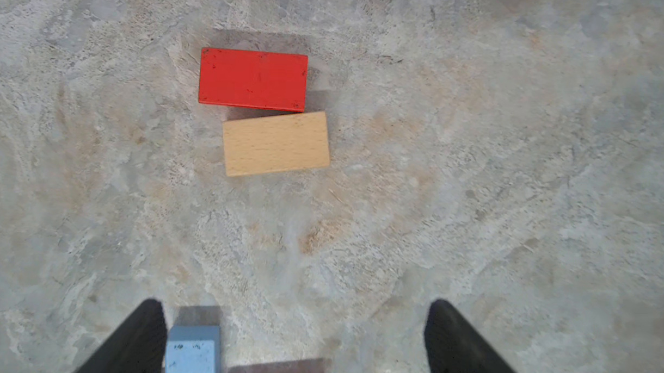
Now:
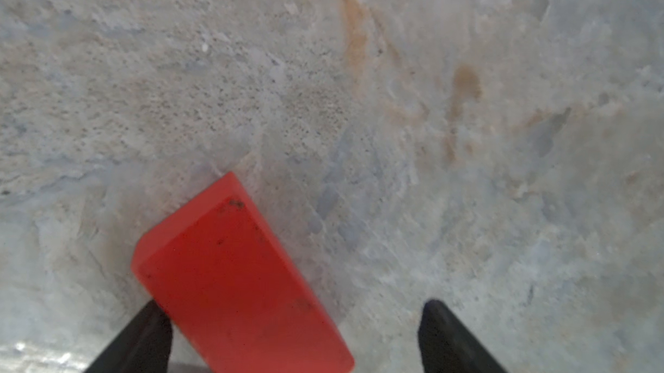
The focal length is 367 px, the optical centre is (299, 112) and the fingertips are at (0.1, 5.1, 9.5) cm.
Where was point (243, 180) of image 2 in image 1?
[241, 3]
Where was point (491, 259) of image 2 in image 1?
[394, 0]
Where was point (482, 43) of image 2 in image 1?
out of view
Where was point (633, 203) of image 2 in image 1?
out of view
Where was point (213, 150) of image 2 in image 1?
out of view
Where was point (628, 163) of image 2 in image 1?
out of view
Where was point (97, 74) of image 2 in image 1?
out of view
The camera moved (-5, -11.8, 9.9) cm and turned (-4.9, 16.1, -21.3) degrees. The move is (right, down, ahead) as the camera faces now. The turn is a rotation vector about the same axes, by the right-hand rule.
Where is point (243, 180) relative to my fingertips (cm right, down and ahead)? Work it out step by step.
Same point in image 1: (241, 3)
Lens distortion: small
Without the rotation = (241, 3) rotated by (4.9, -16.1, 21.3) degrees = (183, -77)
Parallax in y = -77 - 180 = -257 px
Pixels from centre = -77 - 112 = -189 px
Depth = (focal length × move down - pixels from centre × move ahead) / parallax = (367 × (-11.8) - (-189) × 9.9) / (-257) = (-4330.6 - (-1871.1)) / (-257) = -2459.5 / (-257) = 9.6 cm
Right of the camera = (x - centre x) × depth / focal length = (243 - 299) × 9.6 / 367 = -1.5 cm
Down from the camera = (y - centre y) × depth / focal length = (180 - 112) × 9.6 / 367 = 1.8 cm
Offset = (right, down, depth) - fingertips = (-1.5, 1.8, 9.6) - (0.1, 5.1, 9.5) = (-1.6, -3.3, 0.1) cm
Would closing now pinch that exact spot? no
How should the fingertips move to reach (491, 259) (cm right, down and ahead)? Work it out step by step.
Same point in image 1: (394, 0)
Lens distortion: small, but non-square pixels can throw off triangulation
Depth by eye ≈ 13.1 cm
Right of the camera ≈ 6.9 cm
Down from the camera ≈ 4.9 cm
Offset = (right, down, depth) - fingertips = (6.9, 4.9, 13.1) - (0.1, 5.1, 9.5) = (6.8, -0.2, 3.6) cm
Would closing now pinch that exact spot? no
